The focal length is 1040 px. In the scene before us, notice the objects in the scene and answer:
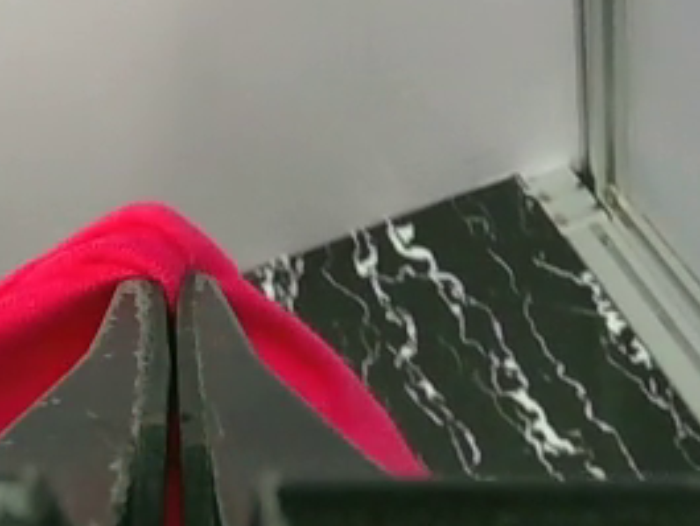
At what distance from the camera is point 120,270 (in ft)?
0.449

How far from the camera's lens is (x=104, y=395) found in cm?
9.7

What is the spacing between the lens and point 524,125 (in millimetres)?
935

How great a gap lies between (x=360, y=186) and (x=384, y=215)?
0.047 meters

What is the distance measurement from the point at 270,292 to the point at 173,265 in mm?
785

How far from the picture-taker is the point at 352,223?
0.947 meters

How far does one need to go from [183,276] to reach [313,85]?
69.8 cm

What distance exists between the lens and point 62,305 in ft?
0.443

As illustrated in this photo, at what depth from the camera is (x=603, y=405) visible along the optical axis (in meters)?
0.802

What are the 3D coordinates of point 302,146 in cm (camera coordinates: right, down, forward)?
(-4.1, -9.7, 86.3)

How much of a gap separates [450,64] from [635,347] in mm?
260

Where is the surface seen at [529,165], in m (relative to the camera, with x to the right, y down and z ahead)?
(0.160, -0.091, 0.973)

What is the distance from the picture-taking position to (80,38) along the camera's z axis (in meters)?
0.717

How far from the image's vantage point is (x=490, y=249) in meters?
0.915

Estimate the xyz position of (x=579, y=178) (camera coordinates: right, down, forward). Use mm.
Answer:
(204, -79, 977)

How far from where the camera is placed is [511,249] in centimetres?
91.1
